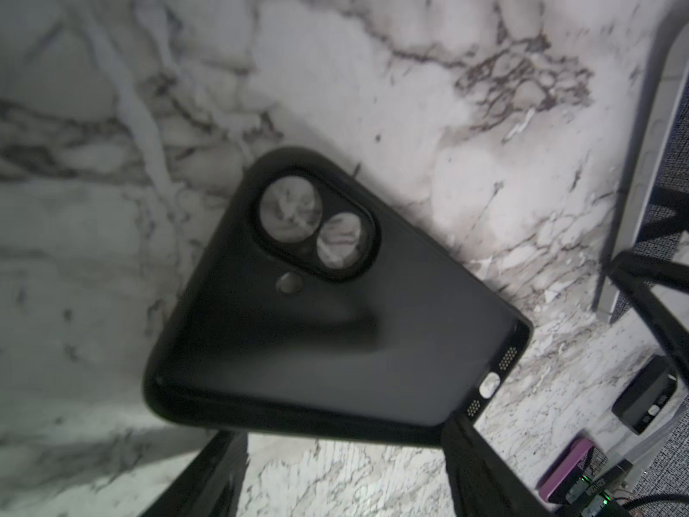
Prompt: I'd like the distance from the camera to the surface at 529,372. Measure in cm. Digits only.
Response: 17.6

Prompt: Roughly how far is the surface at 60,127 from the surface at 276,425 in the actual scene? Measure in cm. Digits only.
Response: 9.2

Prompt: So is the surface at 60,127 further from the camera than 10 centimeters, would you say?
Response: nope

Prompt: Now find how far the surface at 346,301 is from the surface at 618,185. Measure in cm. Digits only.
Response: 15.0

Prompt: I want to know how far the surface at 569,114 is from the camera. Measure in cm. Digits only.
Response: 11.1

